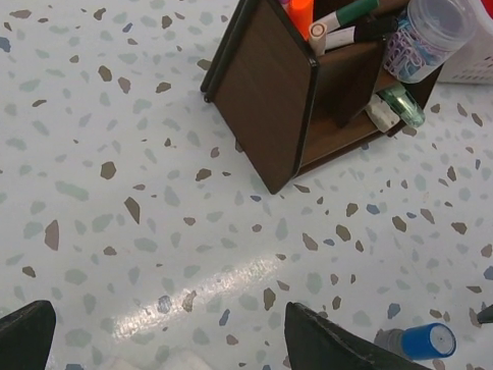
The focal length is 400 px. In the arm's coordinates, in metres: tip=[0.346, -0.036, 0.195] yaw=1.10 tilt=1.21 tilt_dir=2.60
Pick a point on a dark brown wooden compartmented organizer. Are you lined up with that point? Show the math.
Dark brown wooden compartmented organizer: pixel (290, 104)
Going straight down, the gripper lands at: (136, 357)
Gap right in the image ≈ 0.110 m
Gap up in the image ≈ 0.190 m
Image right, in the arm's axes = (cos(yaw), sin(yaw)) = (cos(1.10), sin(1.10)) = (0.454, 0.891)
Image up, in the arm's axes = (-sin(yaw), cos(yaw)) = (-0.891, 0.454)
Move = gap right · image right + gap up · image up = 0.110 · (0.454, 0.891) + 0.190 · (-0.891, 0.454) = (-0.119, 0.184) m
Goal = tip + move = (0.346, -0.036) + (-0.119, 0.184) = (0.227, 0.148) m
Length of the move = √((-0.119)² + 0.184²) = 0.219 m
Lined up (within 0.02 m)? 0.219 ≥ 0.02, so no
